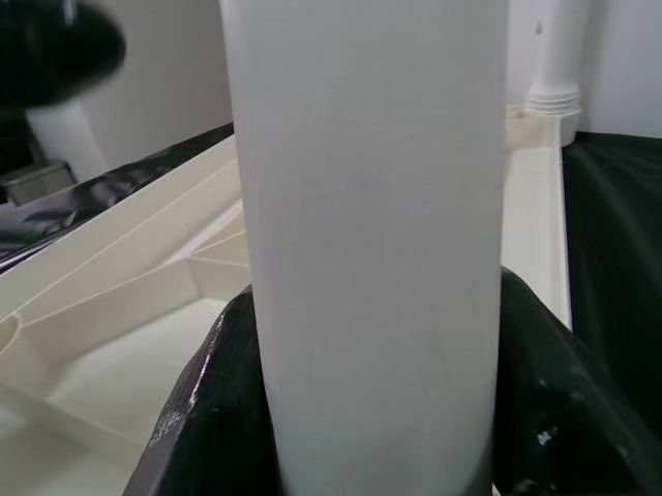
pixel (538, 381) range from camera	5 centimetres
depth to pixel (308, 320)	6 centimetres
distance camera to pixel (328, 120)	5 centimetres
pixel (494, 308) distance to camera	6 centimetres
pixel (373, 192) camera range	5 centimetres
lens-to-pixel (273, 126) distance	6 centimetres
